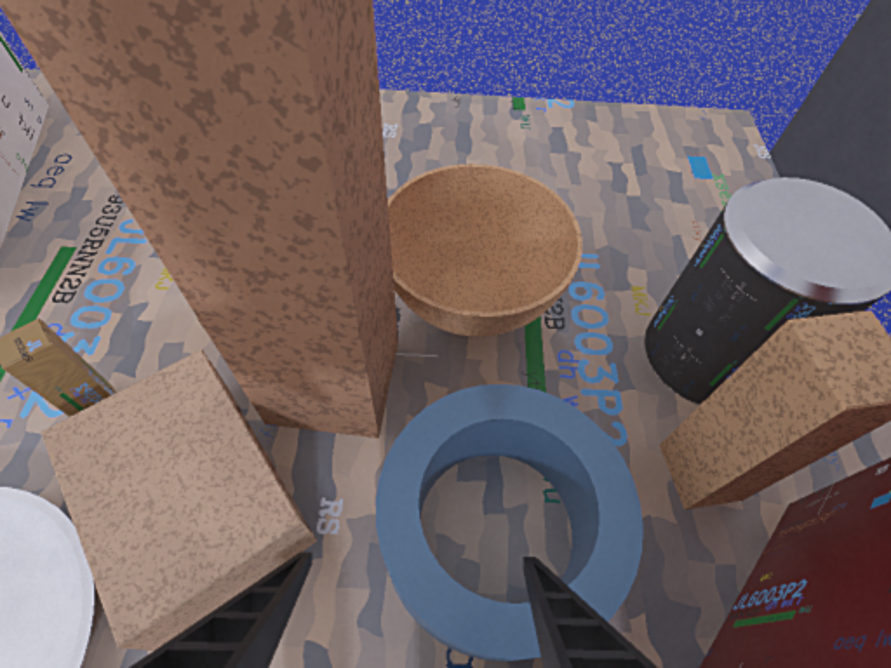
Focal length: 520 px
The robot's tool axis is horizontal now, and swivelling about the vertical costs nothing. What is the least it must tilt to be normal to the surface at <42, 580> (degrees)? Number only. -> 90
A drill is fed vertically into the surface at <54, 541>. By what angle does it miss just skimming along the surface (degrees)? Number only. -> 50
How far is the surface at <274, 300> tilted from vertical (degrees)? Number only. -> 0
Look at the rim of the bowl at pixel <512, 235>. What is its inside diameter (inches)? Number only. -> 4
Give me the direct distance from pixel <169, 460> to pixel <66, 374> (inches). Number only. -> 3
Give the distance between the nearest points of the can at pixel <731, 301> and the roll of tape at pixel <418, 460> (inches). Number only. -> 3
